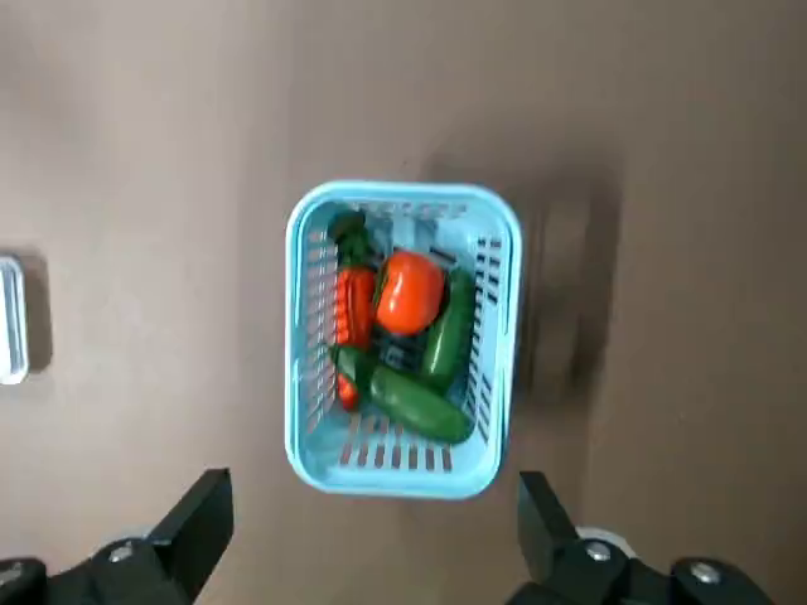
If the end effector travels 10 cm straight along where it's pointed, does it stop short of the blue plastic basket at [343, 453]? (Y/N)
Y
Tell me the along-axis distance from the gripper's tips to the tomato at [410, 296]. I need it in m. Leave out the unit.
0.339
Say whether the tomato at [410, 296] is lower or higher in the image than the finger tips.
higher
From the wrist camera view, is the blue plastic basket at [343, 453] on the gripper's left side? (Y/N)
Y
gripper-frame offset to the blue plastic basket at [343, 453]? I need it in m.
left 0.054; down 0.130; forward 0.315
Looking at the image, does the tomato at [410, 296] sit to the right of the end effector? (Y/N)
Y
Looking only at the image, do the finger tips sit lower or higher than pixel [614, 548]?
higher
